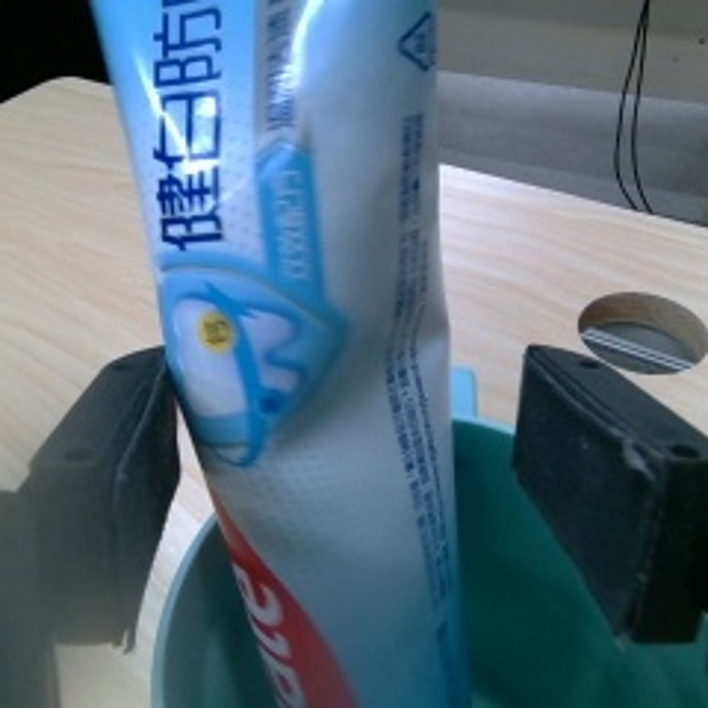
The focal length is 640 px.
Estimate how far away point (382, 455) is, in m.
0.084
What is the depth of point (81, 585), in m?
0.070
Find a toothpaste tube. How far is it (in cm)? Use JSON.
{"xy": [275, 89], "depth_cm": 6.9}
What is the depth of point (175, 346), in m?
0.083
